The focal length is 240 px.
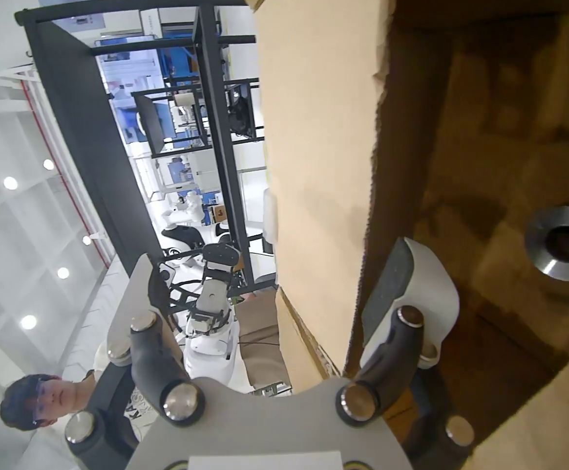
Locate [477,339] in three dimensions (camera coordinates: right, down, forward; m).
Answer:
(0.160, 0.087, 0.190)

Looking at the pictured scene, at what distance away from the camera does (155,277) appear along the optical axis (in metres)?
0.102

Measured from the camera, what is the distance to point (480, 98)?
0.536 ft

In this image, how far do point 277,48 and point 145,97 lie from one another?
160.4 cm

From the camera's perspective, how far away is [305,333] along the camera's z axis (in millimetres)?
218

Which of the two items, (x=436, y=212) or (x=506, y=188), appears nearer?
(x=506, y=188)

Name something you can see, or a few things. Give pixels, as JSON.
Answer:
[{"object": "metal cylinder", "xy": [557, 243]}]

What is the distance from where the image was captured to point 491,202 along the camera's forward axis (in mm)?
176

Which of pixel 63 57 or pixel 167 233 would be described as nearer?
pixel 63 57

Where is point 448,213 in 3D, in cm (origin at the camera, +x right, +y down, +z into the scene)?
(14.9, -1.7, 21.3)

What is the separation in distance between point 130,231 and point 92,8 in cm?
50.6

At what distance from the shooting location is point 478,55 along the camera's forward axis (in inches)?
6.12

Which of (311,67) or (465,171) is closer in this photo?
(311,67)

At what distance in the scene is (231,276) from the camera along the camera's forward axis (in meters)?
0.392

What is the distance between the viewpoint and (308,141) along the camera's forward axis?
0.123 m

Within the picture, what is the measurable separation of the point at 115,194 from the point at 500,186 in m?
0.756

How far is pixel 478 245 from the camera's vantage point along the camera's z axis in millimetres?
193

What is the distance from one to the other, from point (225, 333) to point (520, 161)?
0.483 m
